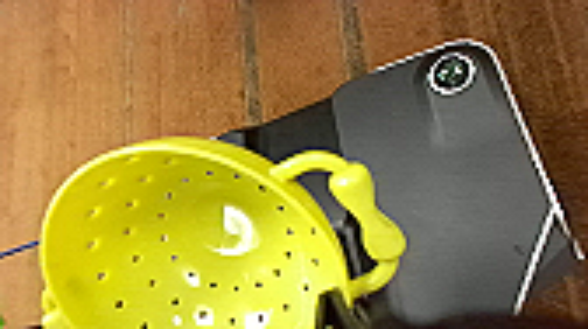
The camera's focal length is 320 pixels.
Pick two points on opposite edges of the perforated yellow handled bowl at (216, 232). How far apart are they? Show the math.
Real size ≈ 15.8 cm
Edge pixels: (43, 232), (400, 232)
Apparent size = 400 - 43 = 357 px
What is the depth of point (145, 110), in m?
1.159
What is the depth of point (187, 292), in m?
0.169
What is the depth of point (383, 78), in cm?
47.3
